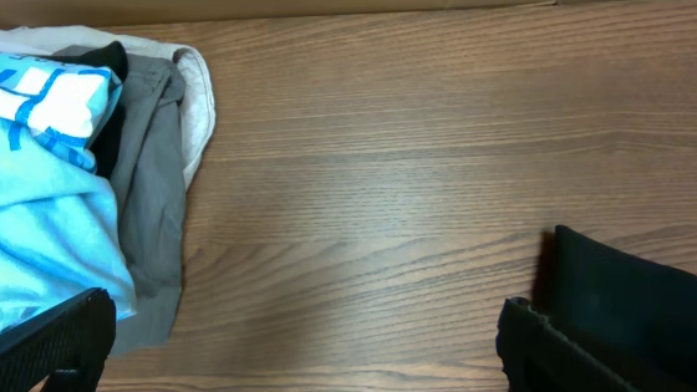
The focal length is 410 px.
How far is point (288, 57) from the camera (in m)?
0.454
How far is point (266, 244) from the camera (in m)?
0.414
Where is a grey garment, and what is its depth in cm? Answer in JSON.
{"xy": [148, 186], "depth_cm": 34.1}
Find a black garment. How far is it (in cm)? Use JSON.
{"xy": [599, 316], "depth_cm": 35.6}
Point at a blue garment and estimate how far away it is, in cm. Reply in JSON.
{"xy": [13, 205], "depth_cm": 23.8}
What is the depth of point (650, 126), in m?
0.434
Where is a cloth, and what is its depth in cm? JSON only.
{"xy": [31, 41], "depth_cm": 39.0}
